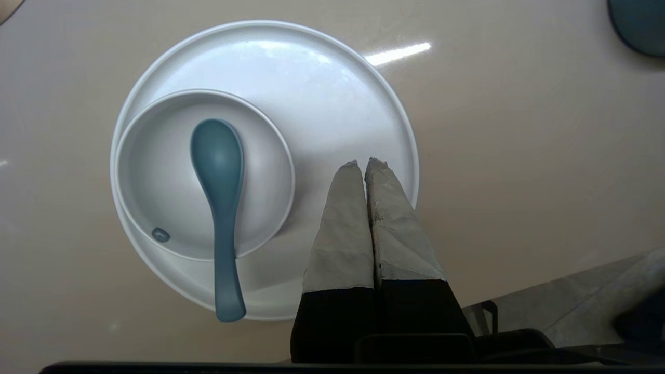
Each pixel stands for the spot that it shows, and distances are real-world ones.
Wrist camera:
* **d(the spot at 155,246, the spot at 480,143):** 28.6 centimeters
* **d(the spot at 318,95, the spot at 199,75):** 9.0 centimeters
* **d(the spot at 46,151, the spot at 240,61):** 16.8 centimeters
